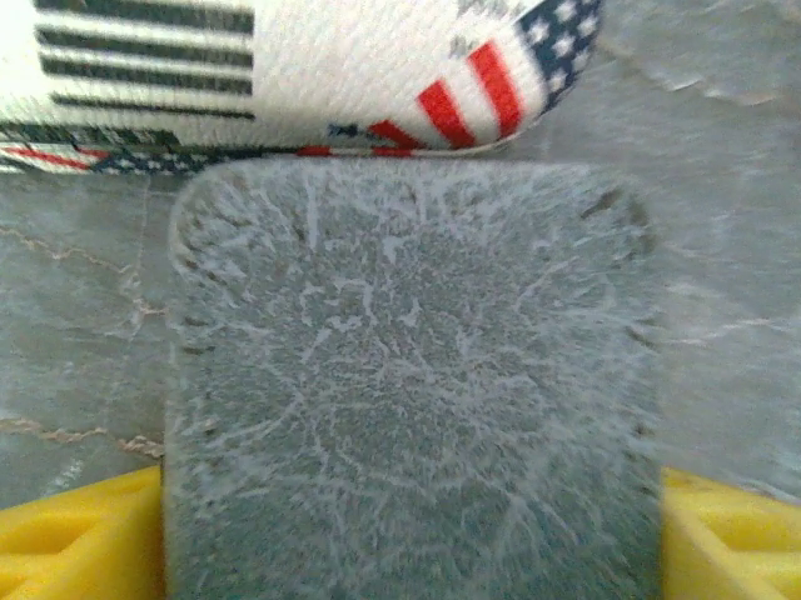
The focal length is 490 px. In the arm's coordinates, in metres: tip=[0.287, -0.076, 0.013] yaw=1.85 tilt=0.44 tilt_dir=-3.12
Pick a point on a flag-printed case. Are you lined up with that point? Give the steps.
Flag-printed case: at (312, 75)
Where the gripper would land: (400, 483)
Offset right in the image ≈ -0.013 m
Offset up in the image ≈ 0.062 m
Image right, in the arm's axes = (cos(yaw), sin(yaw)) = (cos(1.85), sin(1.85)) = (-0.276, 0.961)
Image up, in the arm's axes = (-sin(yaw), cos(yaw)) = (-0.961, -0.276)
Move = offset right × image right + offset up × image up = -0.013 × (-0.276, 0.961) + 0.062 × (-0.961, -0.276) = (-0.056, -0.030) m
Target = tip + move = (0.287, -0.076) + (-0.056, -0.030) = (0.231, -0.106) m
Distance to move = √((-0.056)² + (-0.030)²) = 0.064 m
Lined up (within 0.02 m)? 0.064 ≥ 0.02, so no
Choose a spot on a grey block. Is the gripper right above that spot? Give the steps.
Grey block: at (414, 375)
Where the gripper would land: (400, 483)
Offset right in the image ≈ -0.002 m
Offset up in the image ≈ 0.027 m
Image right, in the arm's axes = (cos(yaw), sin(yaw)) = (cos(1.85), sin(1.85)) = (-0.276, 0.961)
Image up, in the arm's axes = (-sin(yaw), cos(yaw)) = (-0.961, -0.276)
Move = offset right × image right + offset up × image up = -0.002 × (-0.276, 0.961) + 0.027 × (-0.961, -0.276) = (-0.025, -0.009) m
Target = tip + move = (0.287, -0.076) + (-0.025, -0.009) = (0.262, -0.085) m
Distance to move = √((-0.025)² + (-0.009)²) = 0.027 m
Lined up (within 0.02 m)? 0.027 ≥ 0.02, so no
